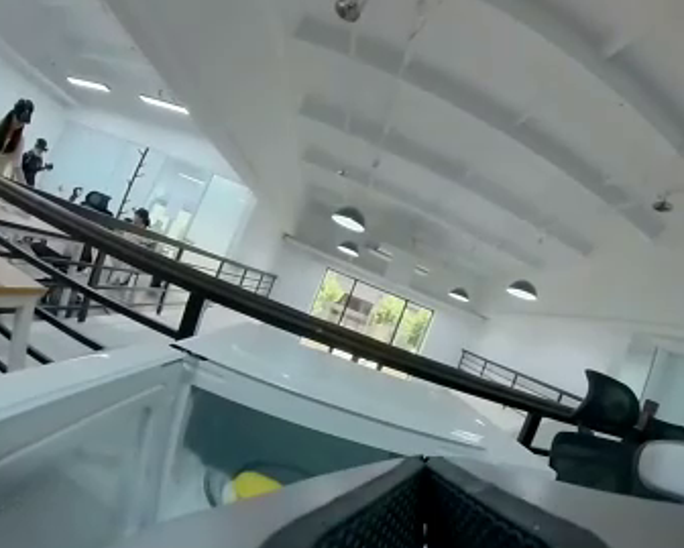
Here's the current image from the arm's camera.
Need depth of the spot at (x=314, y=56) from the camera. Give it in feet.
12.4ft
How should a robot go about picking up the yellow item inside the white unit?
Reach in slowly through the opening, keep clear of the white edges, and grip the item gently.
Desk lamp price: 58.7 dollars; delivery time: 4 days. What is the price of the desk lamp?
The desk lamp costs 58.7 dollars.
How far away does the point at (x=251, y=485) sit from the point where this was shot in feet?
1.1ft
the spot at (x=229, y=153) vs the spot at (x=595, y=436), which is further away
the spot at (x=229, y=153)
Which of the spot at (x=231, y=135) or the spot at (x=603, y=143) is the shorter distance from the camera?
the spot at (x=603, y=143)
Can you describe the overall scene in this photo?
The photo shows a bright, white indoor space seen at a tilt, with a curved ceiling, hanging dome lamps and dark metal railings. A few people are off to the left, and a large window in the back wall shows greenery outside. In the foreground is a white, open box-like unit with something yellow inside, next to dark gripper parts.
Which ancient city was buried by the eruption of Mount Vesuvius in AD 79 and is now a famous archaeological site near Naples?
Pompeii
